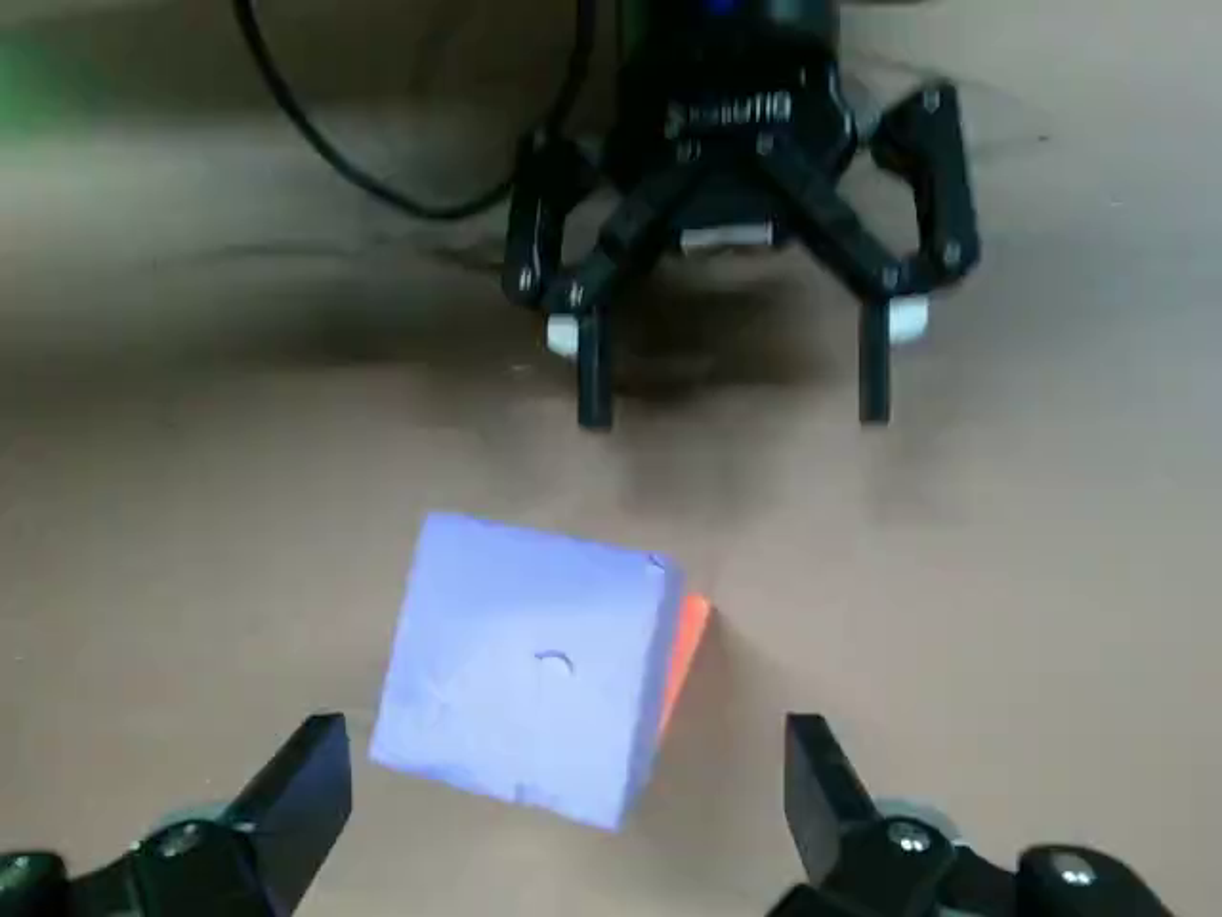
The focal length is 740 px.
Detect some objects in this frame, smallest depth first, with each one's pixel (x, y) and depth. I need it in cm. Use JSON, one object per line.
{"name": "purple block", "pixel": [527, 665], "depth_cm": 18.3}
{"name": "orange block", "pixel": [695, 610], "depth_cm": 26.6}

